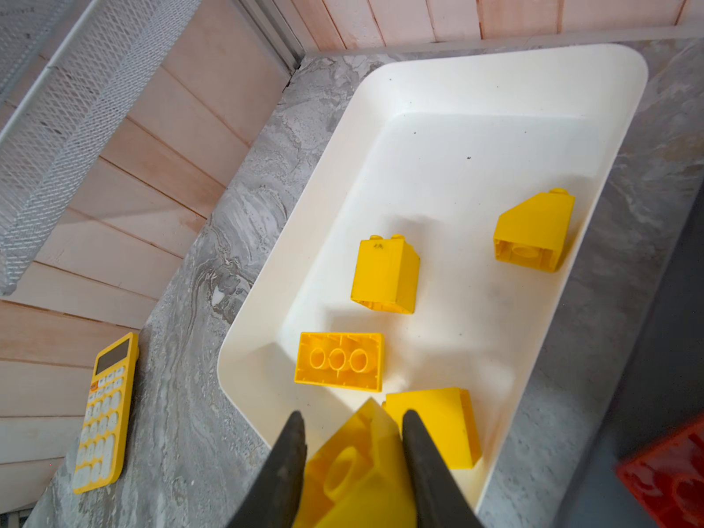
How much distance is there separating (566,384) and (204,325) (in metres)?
0.308

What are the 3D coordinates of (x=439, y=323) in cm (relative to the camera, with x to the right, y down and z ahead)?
(5.5, 3.5, 18.7)

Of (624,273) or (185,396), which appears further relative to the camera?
(185,396)

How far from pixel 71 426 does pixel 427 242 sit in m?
0.566

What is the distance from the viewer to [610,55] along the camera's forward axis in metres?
0.150

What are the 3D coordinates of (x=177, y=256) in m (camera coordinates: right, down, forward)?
(-0.268, -0.012, 0.454)

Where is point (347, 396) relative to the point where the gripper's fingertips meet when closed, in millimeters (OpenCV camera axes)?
(-2, 36, 108)

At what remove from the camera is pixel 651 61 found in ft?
0.578

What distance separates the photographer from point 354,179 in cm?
26.8

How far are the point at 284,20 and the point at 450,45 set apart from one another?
25.3cm

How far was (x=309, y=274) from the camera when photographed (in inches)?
10.17

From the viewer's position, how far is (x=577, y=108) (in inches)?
7.12

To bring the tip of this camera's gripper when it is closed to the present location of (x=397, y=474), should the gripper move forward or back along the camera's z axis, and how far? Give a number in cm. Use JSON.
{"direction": "back", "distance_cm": 2.0}

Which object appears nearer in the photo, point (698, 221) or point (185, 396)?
point (698, 221)

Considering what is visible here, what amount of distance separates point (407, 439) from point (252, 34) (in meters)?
0.503

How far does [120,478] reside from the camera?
0.296m

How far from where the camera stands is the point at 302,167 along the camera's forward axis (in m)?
0.318

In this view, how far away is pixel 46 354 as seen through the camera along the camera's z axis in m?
0.383

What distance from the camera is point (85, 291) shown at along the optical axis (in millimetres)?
388

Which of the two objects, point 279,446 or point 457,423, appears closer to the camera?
point 279,446

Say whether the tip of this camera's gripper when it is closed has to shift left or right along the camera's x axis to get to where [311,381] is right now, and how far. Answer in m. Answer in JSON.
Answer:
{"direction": "left", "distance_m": 0.026}

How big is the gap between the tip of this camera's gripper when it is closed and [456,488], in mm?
39

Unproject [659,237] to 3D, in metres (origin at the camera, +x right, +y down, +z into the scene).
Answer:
(0.153, -0.013, 0.146)

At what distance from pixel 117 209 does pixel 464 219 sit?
0.422 metres

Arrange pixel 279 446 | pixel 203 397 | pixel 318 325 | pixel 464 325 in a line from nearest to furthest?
pixel 279 446 → pixel 464 325 → pixel 318 325 → pixel 203 397

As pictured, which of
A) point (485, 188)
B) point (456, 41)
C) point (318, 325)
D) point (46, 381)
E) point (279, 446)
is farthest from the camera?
point (46, 381)

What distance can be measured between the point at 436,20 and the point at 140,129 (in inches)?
14.36
